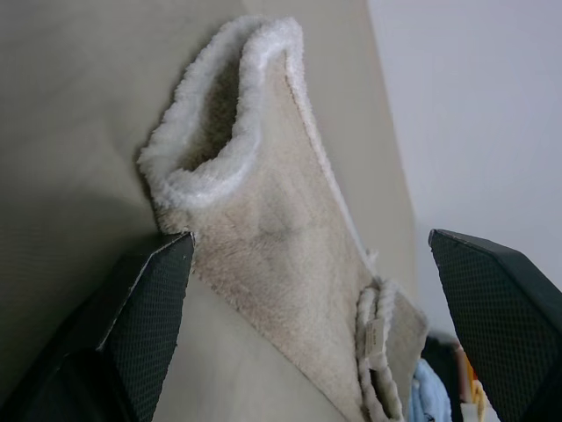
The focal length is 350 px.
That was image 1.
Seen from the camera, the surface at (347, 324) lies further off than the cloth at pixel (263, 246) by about eight centimetres.
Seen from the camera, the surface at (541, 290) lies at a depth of six centimetres.
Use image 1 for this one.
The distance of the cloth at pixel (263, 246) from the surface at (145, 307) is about six centimetres.
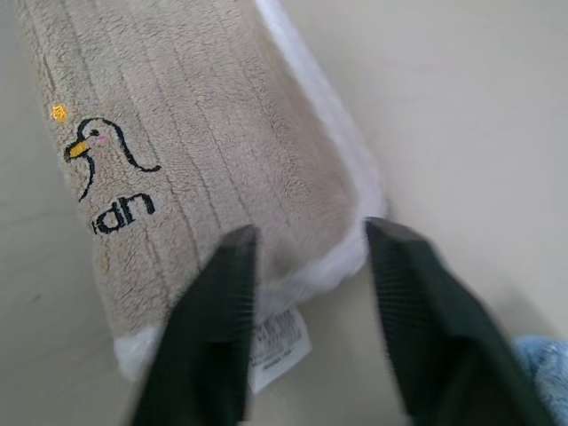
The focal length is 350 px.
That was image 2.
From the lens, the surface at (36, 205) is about twelve centimetres away.
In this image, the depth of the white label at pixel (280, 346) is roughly twelve centimetres.
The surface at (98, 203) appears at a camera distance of twelve centimetres.
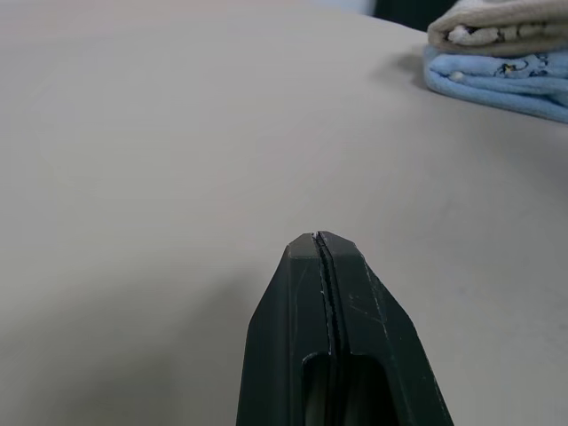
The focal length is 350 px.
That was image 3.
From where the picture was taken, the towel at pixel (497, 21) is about thirty-two centimetres away.
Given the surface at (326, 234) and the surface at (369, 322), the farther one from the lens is the surface at (326, 234).
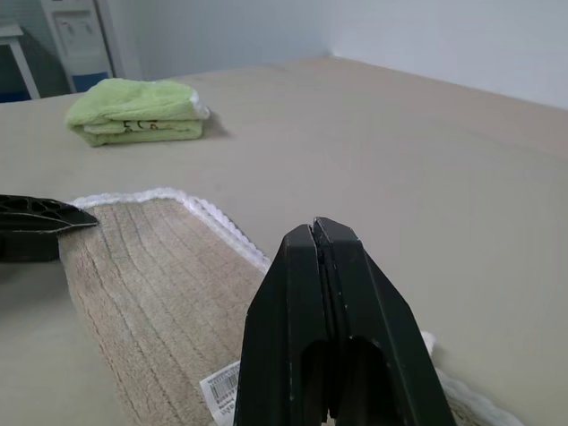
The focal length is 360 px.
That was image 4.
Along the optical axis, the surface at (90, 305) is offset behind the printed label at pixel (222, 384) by five centimetres.
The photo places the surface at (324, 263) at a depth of seven centimetres.
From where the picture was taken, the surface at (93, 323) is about twenty centimetres away.
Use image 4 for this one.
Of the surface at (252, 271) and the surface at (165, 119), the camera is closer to the surface at (252, 271).
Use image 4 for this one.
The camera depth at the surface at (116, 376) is seventeen centimetres.
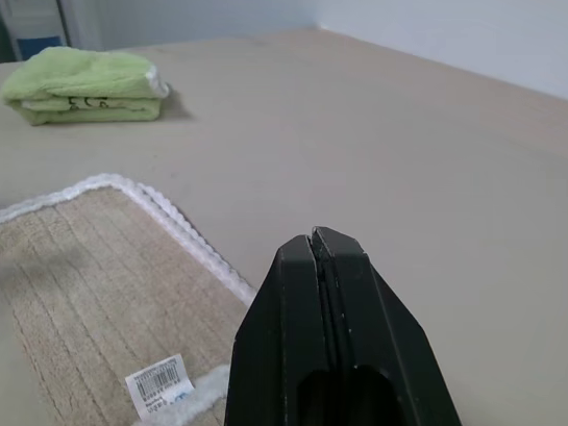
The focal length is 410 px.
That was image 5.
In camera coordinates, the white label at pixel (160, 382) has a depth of eighteen centimetres.
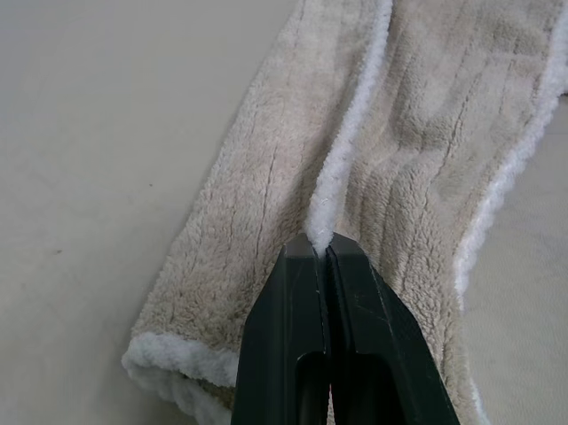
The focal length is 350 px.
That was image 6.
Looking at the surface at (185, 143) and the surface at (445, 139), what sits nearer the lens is the surface at (445, 139).
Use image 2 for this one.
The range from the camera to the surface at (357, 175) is fourteen centimetres.
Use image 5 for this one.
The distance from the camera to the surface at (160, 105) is forty-nine centimetres.
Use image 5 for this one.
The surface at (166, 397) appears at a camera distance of eighteen centimetres.
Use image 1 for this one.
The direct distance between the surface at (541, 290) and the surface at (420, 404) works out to forty-four centimetres.
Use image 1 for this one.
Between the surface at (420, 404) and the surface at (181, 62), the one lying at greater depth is the surface at (420, 404).
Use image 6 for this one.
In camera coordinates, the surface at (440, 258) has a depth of eleven centimetres.
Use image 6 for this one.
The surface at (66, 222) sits seventeen centimetres from the camera.
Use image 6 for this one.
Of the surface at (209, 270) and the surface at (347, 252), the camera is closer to the surface at (347, 252).
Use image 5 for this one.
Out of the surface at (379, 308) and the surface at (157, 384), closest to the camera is the surface at (379, 308).
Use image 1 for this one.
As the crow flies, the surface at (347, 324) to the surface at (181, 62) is sixteen centimetres.
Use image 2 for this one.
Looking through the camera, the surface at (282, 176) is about fourteen centimetres away.
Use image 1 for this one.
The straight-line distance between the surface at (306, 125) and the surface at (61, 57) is twelve centimetres.
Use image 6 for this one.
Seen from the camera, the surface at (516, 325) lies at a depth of eleven centimetres.
